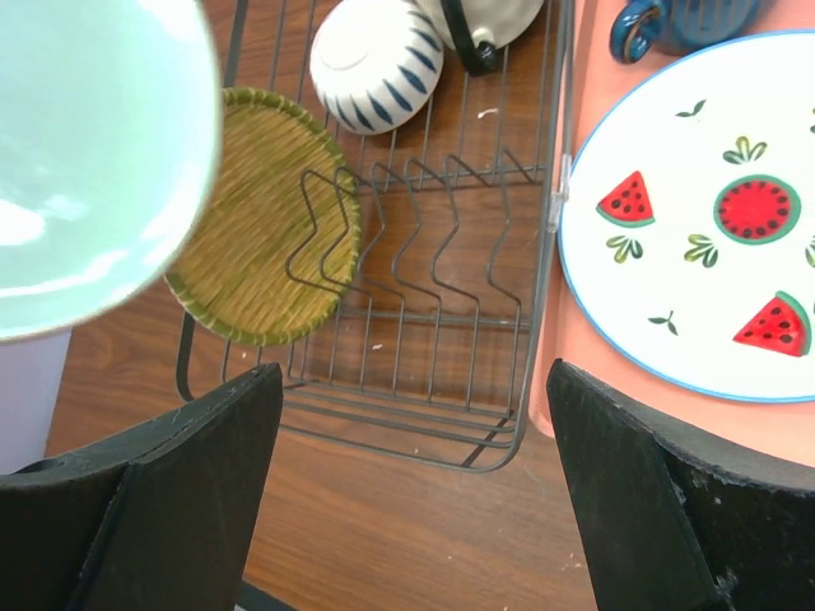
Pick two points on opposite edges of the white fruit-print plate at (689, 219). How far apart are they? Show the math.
Actual span ≈ 19.3 cm
Opposite edges: (687, 57), (687, 386)
Span in the image = 386 − 57 = 329 px
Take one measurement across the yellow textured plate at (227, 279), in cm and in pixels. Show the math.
Actual span ≈ 17.5 cm
Opposite edges: (238, 339), (310, 115)
Span in the image = √((310 − 238)² + (339 − 115)²) = 235 px
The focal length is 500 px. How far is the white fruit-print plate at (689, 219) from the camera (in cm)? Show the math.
Distance from the camera = focal length × actual span / span in the image = 500 × 19.3 / 329 = 29.3 cm
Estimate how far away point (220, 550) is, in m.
0.10
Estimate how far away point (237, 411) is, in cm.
11.3
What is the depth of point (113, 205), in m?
0.21
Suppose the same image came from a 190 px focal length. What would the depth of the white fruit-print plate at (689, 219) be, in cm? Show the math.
Distance from the camera = focal length × actual span / span in the image = 190 × 19.3 / 329 = 11.1 cm
